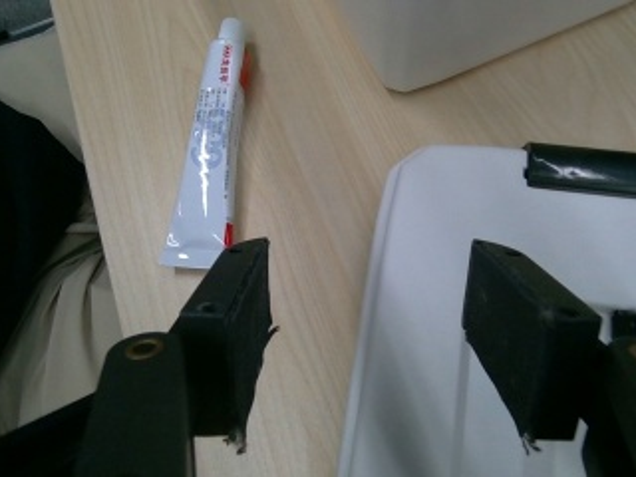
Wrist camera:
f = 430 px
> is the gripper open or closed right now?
it's open
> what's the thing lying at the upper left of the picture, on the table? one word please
tube
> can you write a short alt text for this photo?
an open black gripper above a light wood table with a white and red tube and a white plastic object with a black handle.
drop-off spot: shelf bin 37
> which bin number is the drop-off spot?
the drop-off spot is bin 37.
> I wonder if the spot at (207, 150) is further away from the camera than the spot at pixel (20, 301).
no
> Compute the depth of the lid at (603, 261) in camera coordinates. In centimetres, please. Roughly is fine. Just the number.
16
